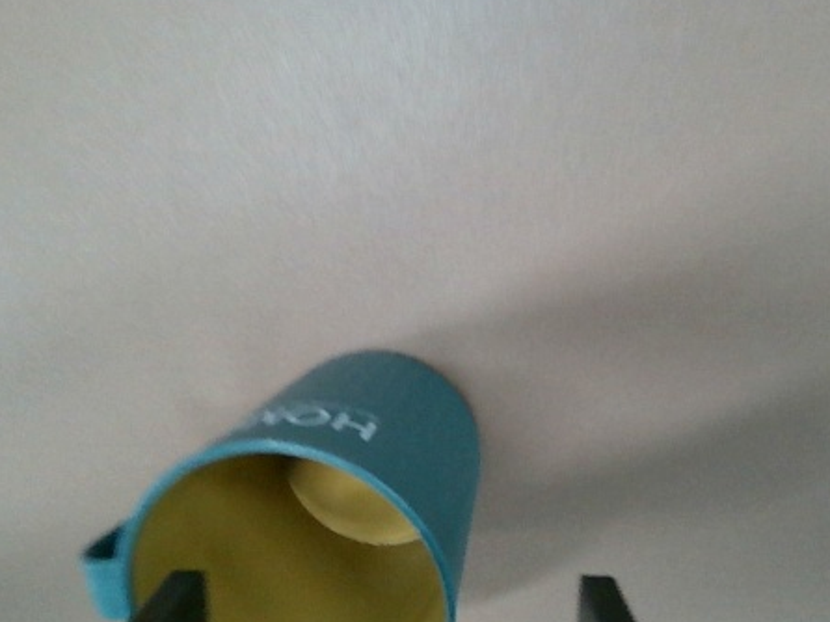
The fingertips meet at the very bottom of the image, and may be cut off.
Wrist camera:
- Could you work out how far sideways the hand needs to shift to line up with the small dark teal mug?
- Around 3.2cm left.
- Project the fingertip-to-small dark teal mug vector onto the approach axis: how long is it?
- 9.3cm or so.
